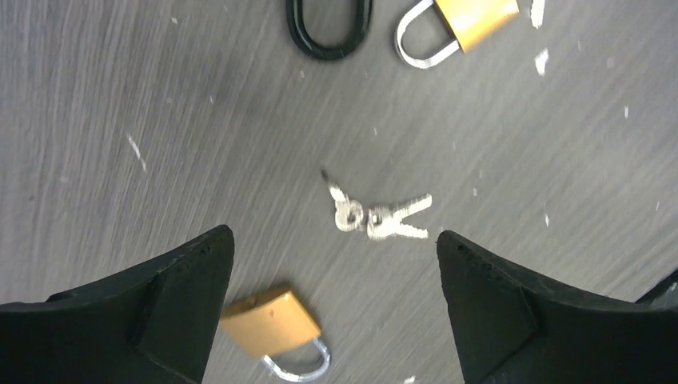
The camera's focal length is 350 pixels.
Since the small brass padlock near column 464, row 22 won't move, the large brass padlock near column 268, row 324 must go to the right in the image to meet it.
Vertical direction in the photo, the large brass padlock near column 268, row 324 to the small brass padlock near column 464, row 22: up.
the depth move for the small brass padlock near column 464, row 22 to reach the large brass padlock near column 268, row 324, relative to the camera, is farther
